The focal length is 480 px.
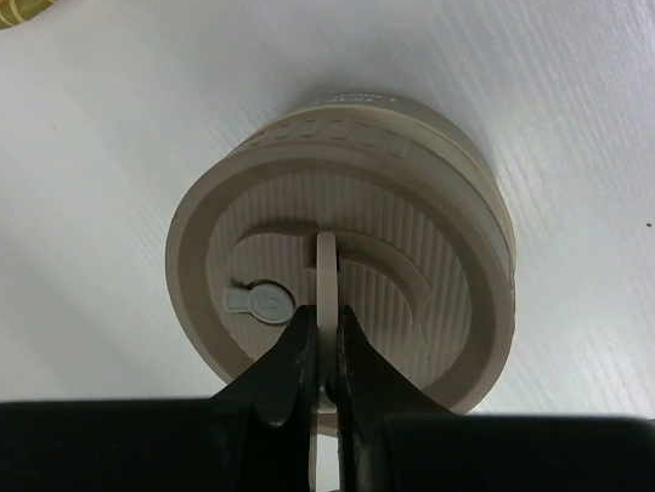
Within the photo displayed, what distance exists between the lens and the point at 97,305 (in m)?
0.278

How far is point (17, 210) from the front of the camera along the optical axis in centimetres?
25.7

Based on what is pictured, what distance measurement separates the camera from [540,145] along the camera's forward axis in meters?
0.183

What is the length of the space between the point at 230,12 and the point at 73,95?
3.45 inches

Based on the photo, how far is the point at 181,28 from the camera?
7.55 inches

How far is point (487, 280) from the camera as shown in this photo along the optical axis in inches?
5.14

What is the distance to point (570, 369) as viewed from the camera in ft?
0.745

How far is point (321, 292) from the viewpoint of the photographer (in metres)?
0.128

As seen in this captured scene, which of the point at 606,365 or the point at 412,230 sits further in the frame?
the point at 606,365

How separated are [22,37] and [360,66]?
5.96 inches

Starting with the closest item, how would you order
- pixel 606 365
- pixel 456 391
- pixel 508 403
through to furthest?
pixel 456 391, pixel 606 365, pixel 508 403

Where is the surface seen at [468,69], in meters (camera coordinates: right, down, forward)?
(0.052, -0.065, 0.176)

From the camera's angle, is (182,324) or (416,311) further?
(182,324)

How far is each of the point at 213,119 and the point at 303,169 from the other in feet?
0.308

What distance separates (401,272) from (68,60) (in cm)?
17.8

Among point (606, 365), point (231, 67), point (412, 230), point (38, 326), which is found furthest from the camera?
point (38, 326)

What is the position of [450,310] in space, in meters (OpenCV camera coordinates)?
(0.036, 0.019, 0.141)

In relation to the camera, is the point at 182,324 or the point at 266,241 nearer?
the point at 266,241

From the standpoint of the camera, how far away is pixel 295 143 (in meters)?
0.128

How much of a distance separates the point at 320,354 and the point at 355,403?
0.029m

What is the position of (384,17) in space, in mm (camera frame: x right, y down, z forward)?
(21, -83, 174)

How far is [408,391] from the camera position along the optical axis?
8.2 centimetres

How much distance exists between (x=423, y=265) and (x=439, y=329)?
23mm
